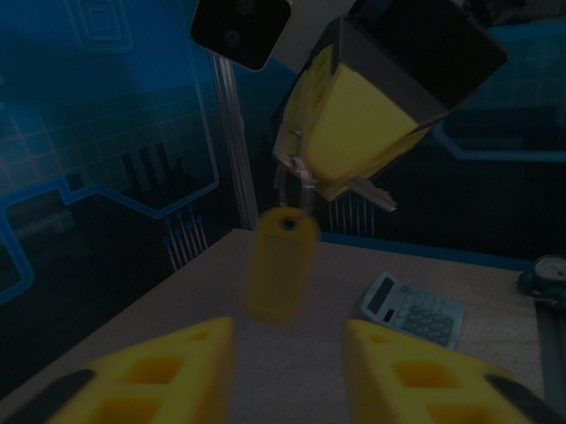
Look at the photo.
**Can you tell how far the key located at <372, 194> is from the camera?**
0.129 metres

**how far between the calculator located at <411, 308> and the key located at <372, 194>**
0.496 metres

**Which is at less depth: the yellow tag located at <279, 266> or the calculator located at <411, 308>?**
the yellow tag

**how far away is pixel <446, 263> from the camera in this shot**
0.700 metres

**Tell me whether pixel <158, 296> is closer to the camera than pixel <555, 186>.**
nope

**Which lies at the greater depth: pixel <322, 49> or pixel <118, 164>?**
pixel <118, 164>

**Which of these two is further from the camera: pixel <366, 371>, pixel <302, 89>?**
pixel <302, 89>

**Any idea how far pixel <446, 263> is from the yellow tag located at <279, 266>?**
0.660 metres

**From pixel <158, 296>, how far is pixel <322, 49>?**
0.693 metres

